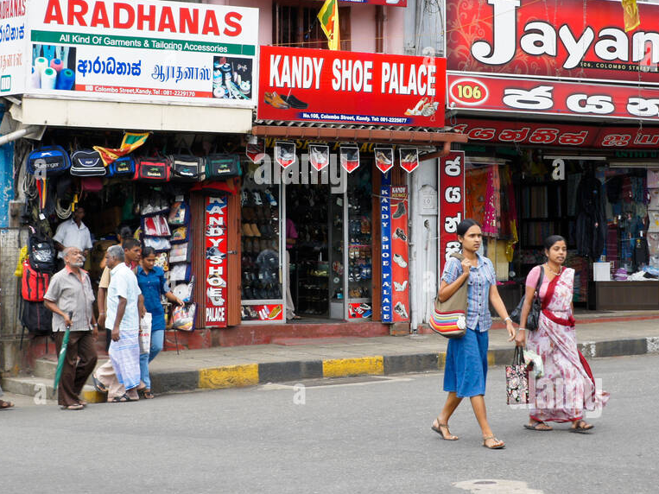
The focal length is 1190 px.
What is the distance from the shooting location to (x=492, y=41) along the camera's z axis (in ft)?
61.4

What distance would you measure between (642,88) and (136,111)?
29.2 ft

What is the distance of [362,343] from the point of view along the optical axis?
1769 cm

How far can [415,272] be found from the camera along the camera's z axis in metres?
19.0

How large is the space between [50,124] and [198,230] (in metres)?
2.94

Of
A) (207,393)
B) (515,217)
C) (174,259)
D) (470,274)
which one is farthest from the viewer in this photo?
(515,217)

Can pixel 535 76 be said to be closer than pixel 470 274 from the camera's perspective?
No

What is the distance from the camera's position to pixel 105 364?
44.9 feet

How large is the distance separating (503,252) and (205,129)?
6.73 metres

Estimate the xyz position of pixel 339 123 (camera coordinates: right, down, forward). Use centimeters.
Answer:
(15, -182, 1740)

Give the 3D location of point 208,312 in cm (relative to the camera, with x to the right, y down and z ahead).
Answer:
(-175, 94, 1714)

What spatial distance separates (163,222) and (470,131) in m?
5.41

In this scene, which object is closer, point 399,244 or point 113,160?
point 113,160

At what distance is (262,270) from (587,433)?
29.6 ft

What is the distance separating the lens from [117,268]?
1325 centimetres

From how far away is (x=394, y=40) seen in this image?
1877 cm

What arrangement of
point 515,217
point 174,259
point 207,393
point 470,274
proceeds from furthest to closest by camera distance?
point 515,217
point 174,259
point 207,393
point 470,274

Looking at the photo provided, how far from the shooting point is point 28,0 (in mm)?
14993

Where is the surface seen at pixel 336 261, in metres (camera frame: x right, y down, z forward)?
(0.11, 0.22, 18.79)

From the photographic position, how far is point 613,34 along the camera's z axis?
1973cm

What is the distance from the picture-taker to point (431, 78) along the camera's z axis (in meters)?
18.0

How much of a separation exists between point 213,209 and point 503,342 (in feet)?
15.6

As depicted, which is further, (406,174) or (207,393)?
(406,174)
